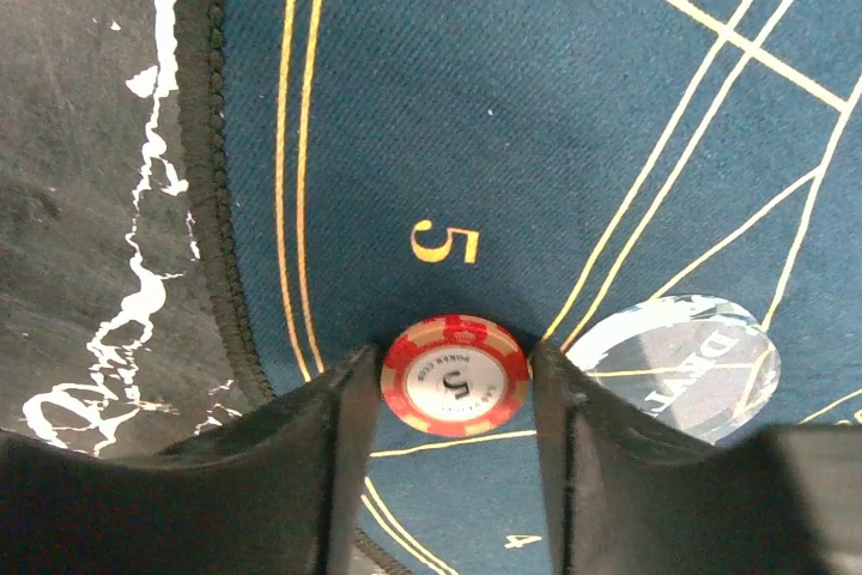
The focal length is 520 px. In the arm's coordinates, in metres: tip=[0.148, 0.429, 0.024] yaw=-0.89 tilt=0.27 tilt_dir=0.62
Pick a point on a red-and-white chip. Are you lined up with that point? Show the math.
Red-and-white chip: at (456, 368)
Going straight down, the gripper lands at: (453, 354)
Gap right in the picture ≈ 0.001 m
Gap up in the picture ≈ 0.004 m
Picture right, in the arm's axes = (cos(yaw), sin(yaw)) = (cos(-0.89), sin(-0.89)) = (0.629, -0.777)
Picture up, in the arm's axes = (-sin(yaw), cos(yaw)) = (0.777, 0.629)
Move = gap right × picture right + gap up × picture up = 0.001 × (0.629, -0.777) + 0.004 × (0.777, 0.629) = (0.004, 0.002) m
Target = tip + move = (0.148, 0.429) + (0.004, 0.002) = (0.152, 0.431) m
Distance to move = √(0.004² + 0.002²) = 0.004 m
Lined up (within 0.02 m)? 0.004 < 0.02, so yes
